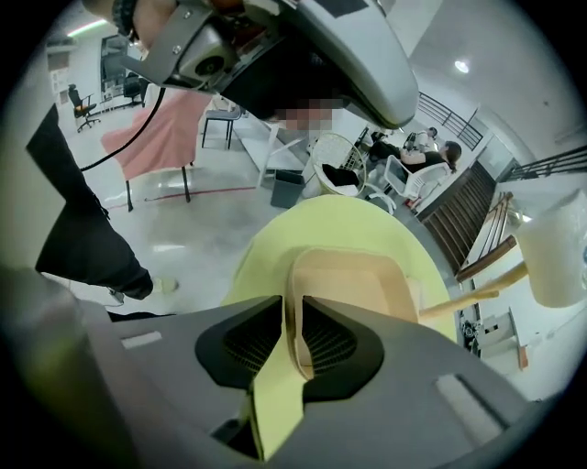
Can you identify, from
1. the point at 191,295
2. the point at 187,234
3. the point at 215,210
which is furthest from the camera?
the point at 215,210

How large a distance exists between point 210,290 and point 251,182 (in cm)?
103.1

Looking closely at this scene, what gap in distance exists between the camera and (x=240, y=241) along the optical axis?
36.68 inches

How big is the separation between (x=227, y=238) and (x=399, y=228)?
0.95 metres

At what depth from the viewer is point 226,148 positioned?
149.9cm

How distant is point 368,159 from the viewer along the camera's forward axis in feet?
4.51

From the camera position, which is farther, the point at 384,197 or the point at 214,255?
the point at 384,197

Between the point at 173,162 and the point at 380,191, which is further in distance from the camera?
the point at 380,191

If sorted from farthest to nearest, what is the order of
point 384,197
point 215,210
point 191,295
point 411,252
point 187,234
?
point 384,197 → point 215,210 → point 187,234 → point 191,295 → point 411,252

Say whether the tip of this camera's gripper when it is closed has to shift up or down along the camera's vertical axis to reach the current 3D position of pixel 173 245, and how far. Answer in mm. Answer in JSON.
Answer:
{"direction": "down", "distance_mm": 48}

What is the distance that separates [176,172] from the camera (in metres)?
1.01

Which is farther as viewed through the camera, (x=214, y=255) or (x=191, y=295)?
(x=214, y=255)

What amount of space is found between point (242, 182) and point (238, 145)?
0.83 meters

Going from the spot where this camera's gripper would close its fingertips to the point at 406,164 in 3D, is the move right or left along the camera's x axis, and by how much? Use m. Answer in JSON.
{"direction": "right", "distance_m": 1.106}

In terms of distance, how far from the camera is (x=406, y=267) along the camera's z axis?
0.887 ft

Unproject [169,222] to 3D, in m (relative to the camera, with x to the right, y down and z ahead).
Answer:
(-0.881, -0.050, 0.775)

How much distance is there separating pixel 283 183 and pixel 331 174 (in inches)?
14.70

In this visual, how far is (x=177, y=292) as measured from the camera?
587 mm

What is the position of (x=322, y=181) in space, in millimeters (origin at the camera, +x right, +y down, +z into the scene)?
(185, -316, 880)

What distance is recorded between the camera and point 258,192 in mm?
1262

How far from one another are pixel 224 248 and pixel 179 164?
0.65 metres

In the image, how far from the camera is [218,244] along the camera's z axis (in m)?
0.85

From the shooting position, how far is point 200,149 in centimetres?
133.1

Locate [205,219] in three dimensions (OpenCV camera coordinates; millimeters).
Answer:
(-649, -72, 910)

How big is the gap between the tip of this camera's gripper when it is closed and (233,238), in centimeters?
91.7

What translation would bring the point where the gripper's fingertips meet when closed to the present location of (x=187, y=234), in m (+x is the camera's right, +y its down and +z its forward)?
(-0.713, -0.021, 0.689)

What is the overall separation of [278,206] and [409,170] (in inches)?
51.87
